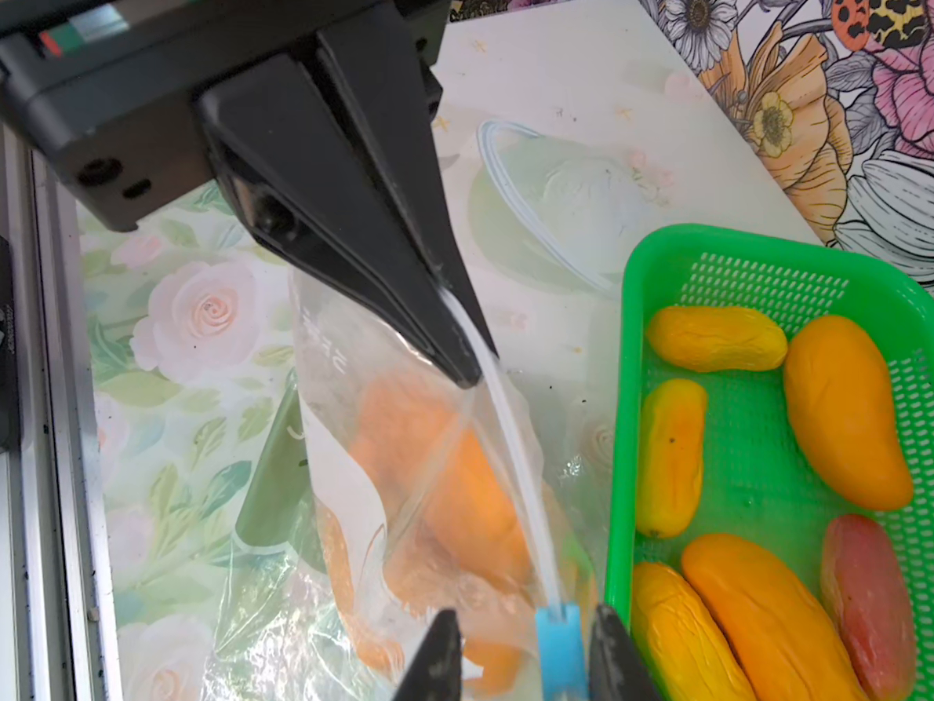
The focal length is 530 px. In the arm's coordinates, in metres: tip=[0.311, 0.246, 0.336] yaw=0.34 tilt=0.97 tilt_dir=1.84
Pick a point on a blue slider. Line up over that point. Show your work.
Blue slider: pixel (558, 650)
Going straight down, the gripper lands at: (526, 629)
Error right in the picture ≈ 0.005 m
Error up in the picture ≈ -0.003 m
Picture right, in the arm's axes = (cos(yaw), sin(yaw)) = (cos(0.34), sin(0.34)) = (0.943, 0.333)
Picture up, in the arm's axes = (-sin(yaw), cos(yaw)) = (-0.333, 0.943)
Move = error right × picture right + error up × picture up = 0.005 × (0.943, 0.333) + (-0.003) × (-0.333, 0.943) = (0.006, -0.001) m
Target = tip + move = (0.311, 0.246) + (0.006, -0.001) = (0.317, 0.245) m
Length of the move = √(0.006² + (-0.001)²) = 0.006 m
Lined up before the move (within 0.02 m)? 0.006 < 0.02, so yes
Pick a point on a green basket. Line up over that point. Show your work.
Green basket: pixel (758, 448)
Going straight down, the gripper lands at: (526, 629)
Error right in the picture ≈ 0.234 m
Error up in the picture ≈ 0.134 m
Picture right, in the arm's axes = (cos(yaw), sin(yaw)) = (cos(0.34), sin(0.34)) = (0.943, 0.333)
Picture up, in the arm's axes = (-sin(yaw), cos(yaw)) = (-0.333, 0.943)
Move = error right × picture right + error up × picture up = 0.234 × (0.943, 0.333) + 0.134 × (-0.333, 0.943) = (0.176, 0.204) m
Target = tip + move = (0.311, 0.246) + (0.176, 0.204) = (0.487, 0.450) m
Length of the move = √(0.176² + 0.204²) = 0.269 m
Lined up before the move (within 0.02 m)? 0.269 ≥ 0.02, so no
